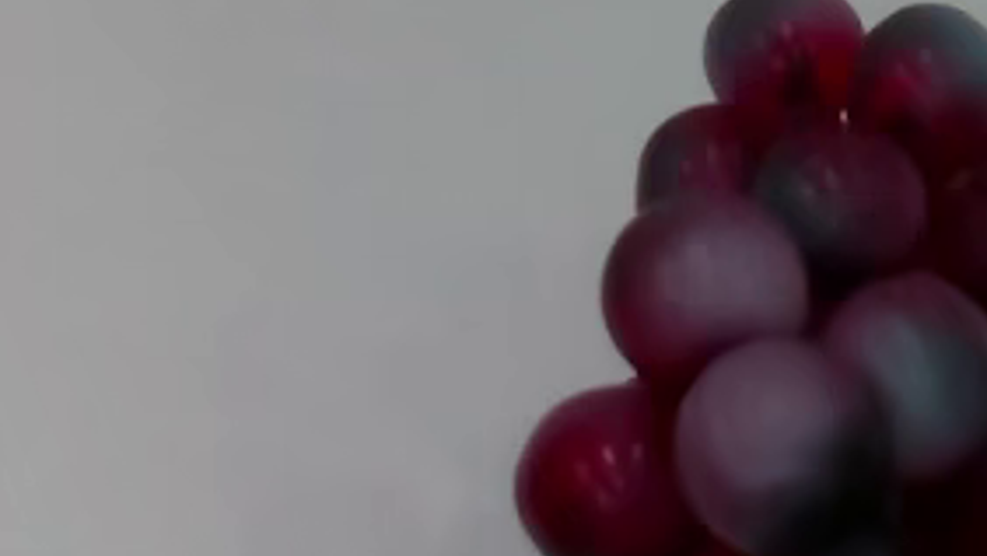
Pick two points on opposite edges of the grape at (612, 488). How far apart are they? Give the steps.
Real size ≈ 1.6 cm
Opposite edges: (523, 516), (670, 470)
Apparent size = √((670 − 523)² + (516 − 470)²) = 154 px
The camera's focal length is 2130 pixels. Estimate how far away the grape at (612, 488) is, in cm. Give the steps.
Depth = focal length × real size ÷ apparent size = 2130 × 1.6 ÷ 154 = 22.1 cm
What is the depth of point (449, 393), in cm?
28.5
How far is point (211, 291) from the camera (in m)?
0.311
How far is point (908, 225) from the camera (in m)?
0.216
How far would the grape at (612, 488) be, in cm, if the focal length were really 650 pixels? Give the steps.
Depth = focal length × real size ÷ apparent size = 650 × 1.6 ÷ 154 = 6.8 cm
